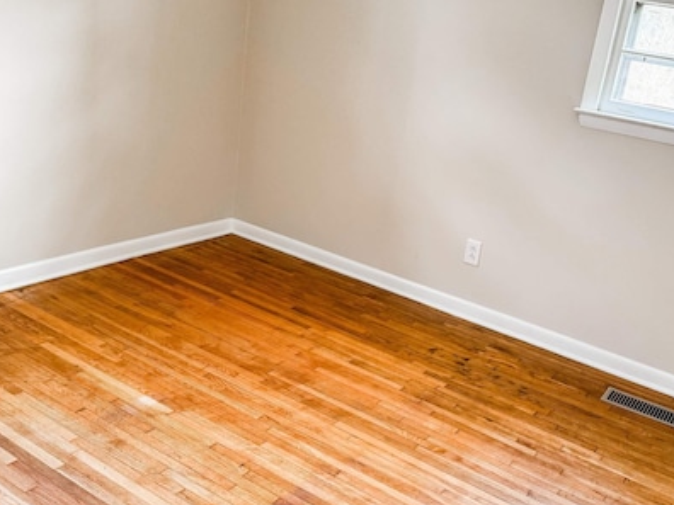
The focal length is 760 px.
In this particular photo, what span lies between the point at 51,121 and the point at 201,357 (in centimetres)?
121

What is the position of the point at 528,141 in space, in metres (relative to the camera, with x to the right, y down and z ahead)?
(0.81, -0.47, 3.13)

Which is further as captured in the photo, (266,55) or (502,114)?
(266,55)

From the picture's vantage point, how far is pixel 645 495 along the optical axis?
2.31 meters

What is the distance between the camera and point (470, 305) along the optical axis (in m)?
3.47

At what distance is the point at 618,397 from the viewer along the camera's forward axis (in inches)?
114

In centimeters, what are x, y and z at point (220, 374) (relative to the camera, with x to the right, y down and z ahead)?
(-41, 44, 277)

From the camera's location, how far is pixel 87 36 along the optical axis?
10.6 feet

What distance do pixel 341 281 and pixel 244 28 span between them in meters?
1.39

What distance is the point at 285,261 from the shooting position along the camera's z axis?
395cm

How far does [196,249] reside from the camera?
13.0 ft

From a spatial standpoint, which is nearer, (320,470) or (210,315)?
(320,470)

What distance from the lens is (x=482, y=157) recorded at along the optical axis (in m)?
3.28

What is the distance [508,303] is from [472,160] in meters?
0.66

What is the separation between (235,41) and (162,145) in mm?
659

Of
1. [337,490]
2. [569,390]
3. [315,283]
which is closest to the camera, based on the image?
[337,490]

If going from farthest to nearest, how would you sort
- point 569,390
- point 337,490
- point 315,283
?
point 315,283 → point 569,390 → point 337,490

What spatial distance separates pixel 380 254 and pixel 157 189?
1.14 m

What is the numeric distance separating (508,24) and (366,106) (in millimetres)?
806

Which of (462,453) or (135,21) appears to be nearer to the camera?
(462,453)

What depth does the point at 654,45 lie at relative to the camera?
2818 mm

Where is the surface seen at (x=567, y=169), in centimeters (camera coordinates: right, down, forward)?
(96, -35, 305)

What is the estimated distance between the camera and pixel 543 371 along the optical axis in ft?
10.0
